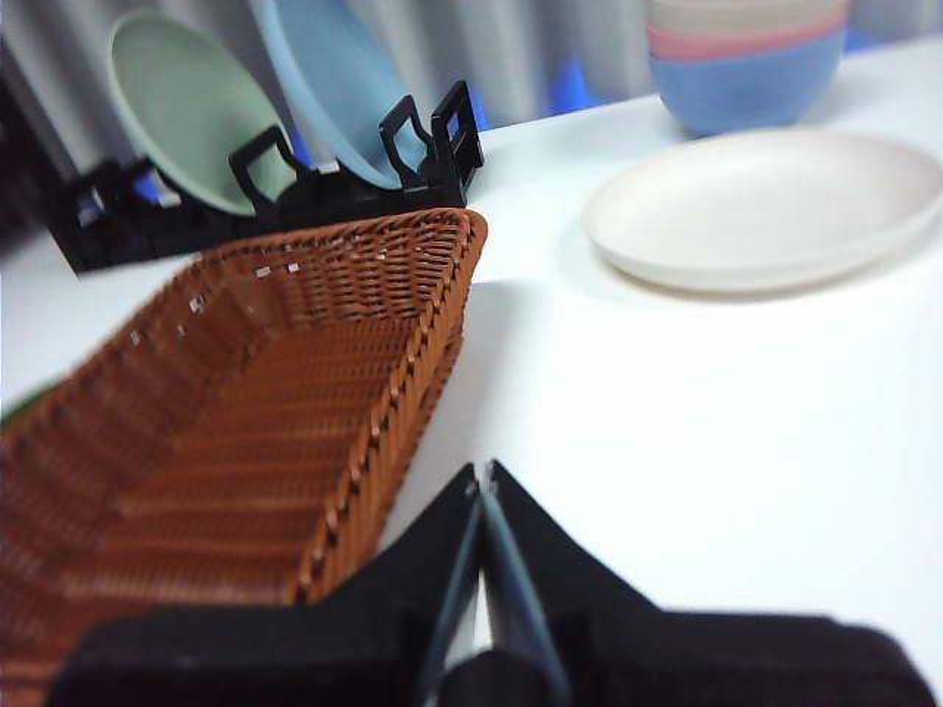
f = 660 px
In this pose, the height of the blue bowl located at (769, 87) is 6.7 centimeters.
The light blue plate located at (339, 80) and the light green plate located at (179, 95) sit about 14.6 centimeters from each other.
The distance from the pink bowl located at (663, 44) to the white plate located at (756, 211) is 17.2 centimeters.
